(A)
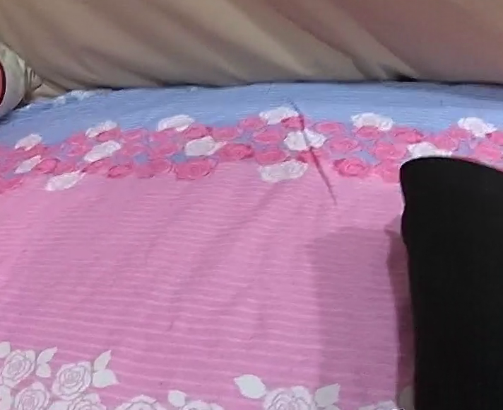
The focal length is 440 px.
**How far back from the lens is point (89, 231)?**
About 29.2 cm.

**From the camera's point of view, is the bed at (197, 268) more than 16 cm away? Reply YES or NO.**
YES.

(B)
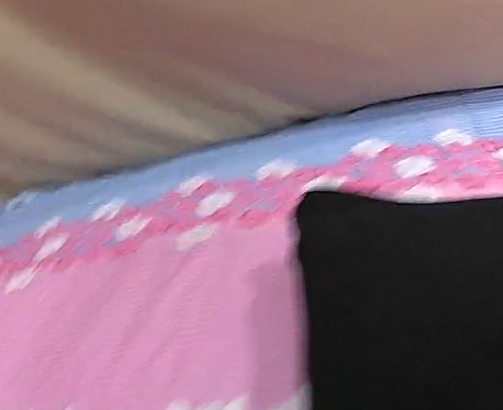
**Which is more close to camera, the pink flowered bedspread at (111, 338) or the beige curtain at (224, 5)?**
The pink flowered bedspread.

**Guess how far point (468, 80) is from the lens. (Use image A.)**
About 42.4 cm.

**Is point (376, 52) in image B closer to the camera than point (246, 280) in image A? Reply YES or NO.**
NO.

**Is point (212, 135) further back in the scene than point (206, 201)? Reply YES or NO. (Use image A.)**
YES.

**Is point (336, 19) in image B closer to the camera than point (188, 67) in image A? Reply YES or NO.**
YES.

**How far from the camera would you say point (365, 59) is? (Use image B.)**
About 43.0 cm.

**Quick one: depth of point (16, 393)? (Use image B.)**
About 24.9 cm.

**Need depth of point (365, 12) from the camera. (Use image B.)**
About 38.6 cm.

